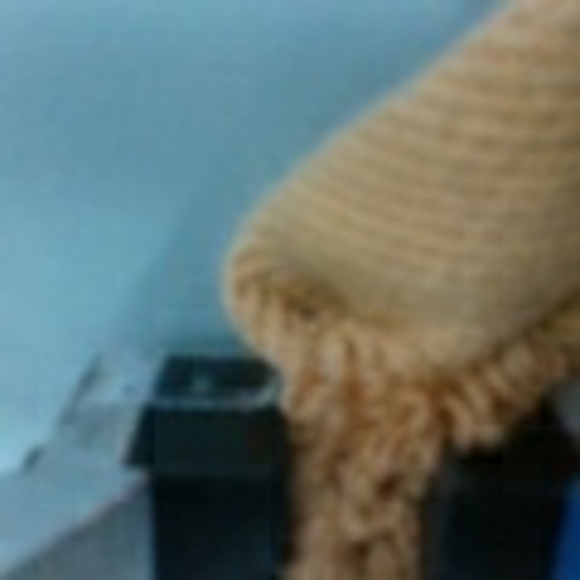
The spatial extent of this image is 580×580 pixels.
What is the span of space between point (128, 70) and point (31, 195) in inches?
0.47

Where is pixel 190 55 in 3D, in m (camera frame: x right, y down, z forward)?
(-0.008, -0.017, 0.050)

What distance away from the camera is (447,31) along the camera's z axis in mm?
46

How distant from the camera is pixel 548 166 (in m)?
0.044

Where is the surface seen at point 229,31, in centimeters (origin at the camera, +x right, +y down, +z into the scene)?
(-0.6, -1.9, 4.9)

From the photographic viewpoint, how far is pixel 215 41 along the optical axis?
50mm

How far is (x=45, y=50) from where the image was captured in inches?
2.03

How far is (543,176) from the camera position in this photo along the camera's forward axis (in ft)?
0.144

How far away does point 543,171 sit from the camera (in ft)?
0.143

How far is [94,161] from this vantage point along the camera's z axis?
5.3 cm

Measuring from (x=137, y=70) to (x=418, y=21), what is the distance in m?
0.019

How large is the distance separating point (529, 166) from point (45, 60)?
0.034 meters

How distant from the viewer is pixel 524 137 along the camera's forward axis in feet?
0.140

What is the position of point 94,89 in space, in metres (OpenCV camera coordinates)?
(-0.015, -0.016, 0.052)

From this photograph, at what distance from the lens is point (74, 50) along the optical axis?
5.1cm
